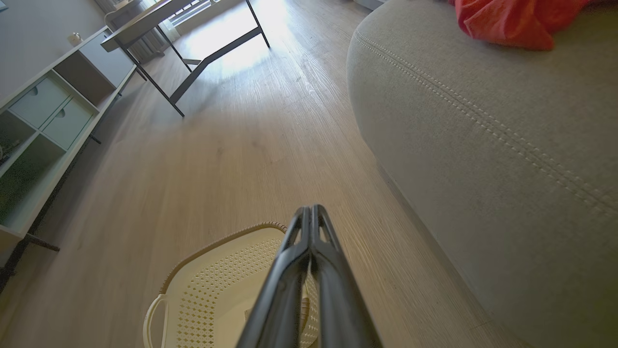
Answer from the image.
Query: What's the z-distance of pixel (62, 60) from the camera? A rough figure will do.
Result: 144 centimeters
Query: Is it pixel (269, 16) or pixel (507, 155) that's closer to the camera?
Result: pixel (507, 155)
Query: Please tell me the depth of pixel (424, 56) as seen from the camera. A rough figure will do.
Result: 26 centimeters
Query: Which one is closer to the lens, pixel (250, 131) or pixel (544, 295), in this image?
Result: pixel (544, 295)
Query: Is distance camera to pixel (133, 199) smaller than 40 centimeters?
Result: no
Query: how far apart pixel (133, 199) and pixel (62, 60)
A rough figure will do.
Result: 125 centimeters
